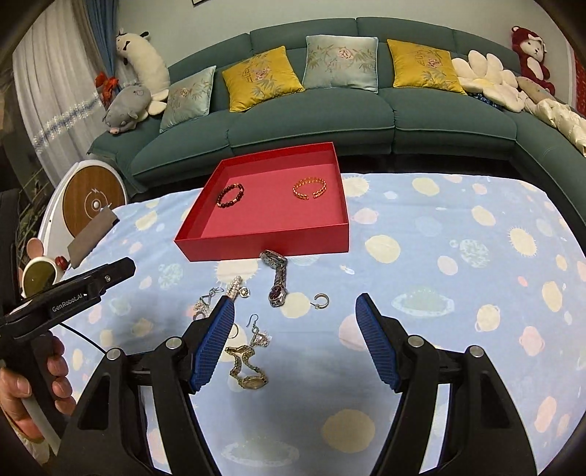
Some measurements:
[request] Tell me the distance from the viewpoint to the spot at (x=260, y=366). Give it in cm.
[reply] 20 cm
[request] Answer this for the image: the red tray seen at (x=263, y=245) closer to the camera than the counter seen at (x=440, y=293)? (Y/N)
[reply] N
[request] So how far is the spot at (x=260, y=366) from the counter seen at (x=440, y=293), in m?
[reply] 0.21 m
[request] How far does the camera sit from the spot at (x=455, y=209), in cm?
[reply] 29 cm
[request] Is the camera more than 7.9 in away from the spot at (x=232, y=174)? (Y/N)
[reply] Y
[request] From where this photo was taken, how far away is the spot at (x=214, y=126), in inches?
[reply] 37 in
